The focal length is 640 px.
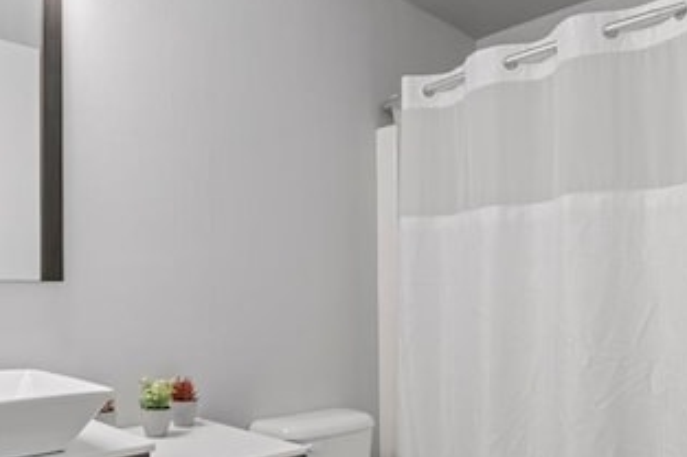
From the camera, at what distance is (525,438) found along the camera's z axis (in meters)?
2.23

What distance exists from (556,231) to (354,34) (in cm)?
112

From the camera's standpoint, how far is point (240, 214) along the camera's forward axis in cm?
213

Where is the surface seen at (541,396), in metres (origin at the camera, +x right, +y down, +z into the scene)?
(0.62, 0.55, 2.19)

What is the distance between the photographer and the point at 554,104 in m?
2.25

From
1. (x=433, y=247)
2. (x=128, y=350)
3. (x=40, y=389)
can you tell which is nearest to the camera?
(x=40, y=389)

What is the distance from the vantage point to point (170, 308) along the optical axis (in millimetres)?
1863

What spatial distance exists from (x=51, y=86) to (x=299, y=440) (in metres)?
1.31

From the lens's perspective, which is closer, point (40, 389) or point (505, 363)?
point (40, 389)

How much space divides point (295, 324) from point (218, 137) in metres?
0.72

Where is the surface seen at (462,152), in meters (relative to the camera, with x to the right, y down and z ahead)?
(0.40, -0.26, 2.48)

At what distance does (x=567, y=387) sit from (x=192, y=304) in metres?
1.18

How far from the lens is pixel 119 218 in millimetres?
1753

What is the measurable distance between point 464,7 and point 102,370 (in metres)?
2.30

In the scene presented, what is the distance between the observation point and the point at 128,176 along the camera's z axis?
1.79 m

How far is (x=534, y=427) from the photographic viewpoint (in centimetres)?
220

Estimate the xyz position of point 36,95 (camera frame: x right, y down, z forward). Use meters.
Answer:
(-0.80, -0.35, 1.58)

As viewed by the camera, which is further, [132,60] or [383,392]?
[383,392]

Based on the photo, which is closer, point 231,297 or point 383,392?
point 231,297

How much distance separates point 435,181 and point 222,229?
868 millimetres

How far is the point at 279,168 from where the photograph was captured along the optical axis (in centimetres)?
230

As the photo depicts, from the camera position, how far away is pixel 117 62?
1793mm

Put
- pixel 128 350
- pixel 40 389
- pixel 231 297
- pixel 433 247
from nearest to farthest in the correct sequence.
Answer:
pixel 40 389 → pixel 128 350 → pixel 231 297 → pixel 433 247
